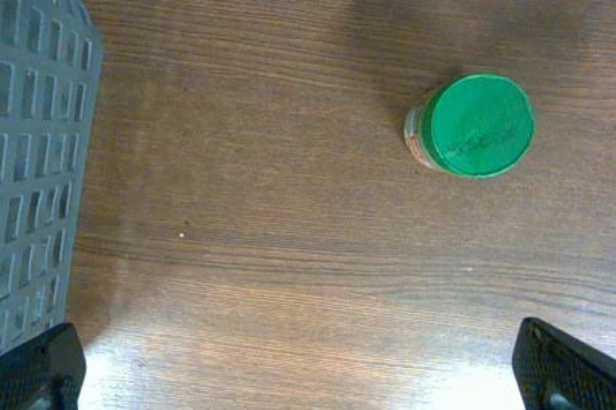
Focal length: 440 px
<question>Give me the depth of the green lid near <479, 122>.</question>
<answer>Close to 0.277 meters.</answer>
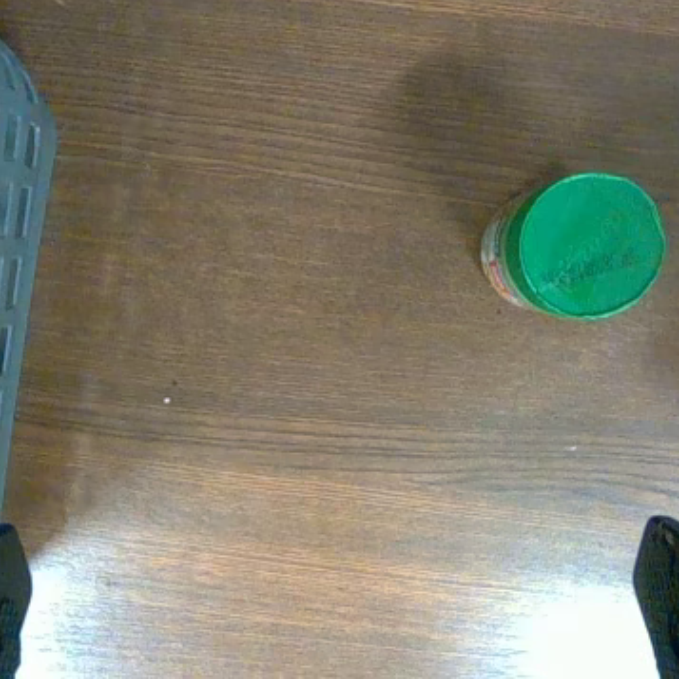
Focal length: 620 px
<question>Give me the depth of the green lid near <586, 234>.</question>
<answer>Close to 0.277 meters.</answer>
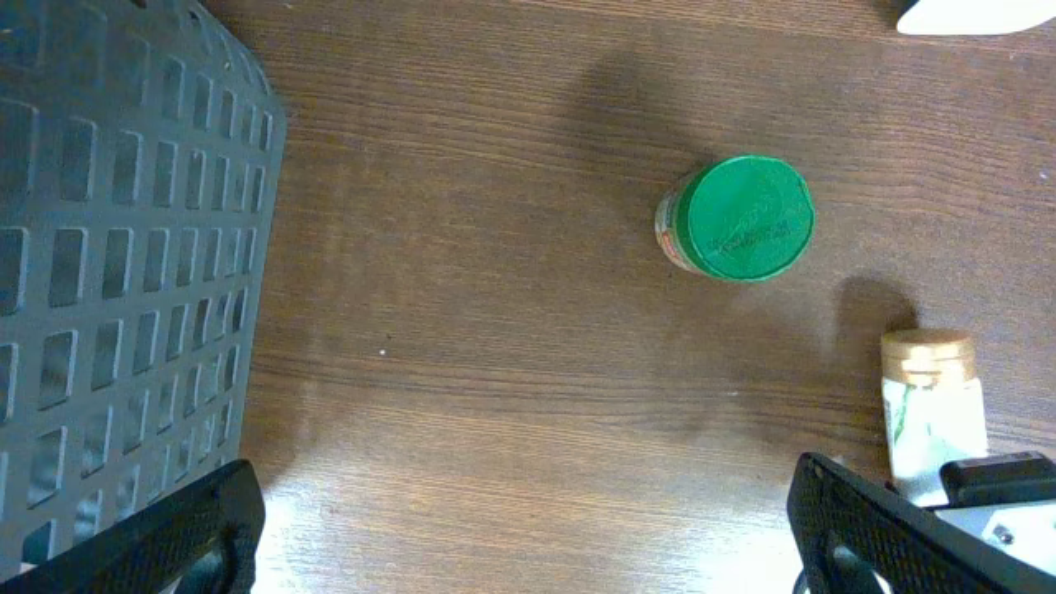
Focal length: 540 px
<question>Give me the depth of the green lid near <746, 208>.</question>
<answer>Close to 0.277 meters.</answer>
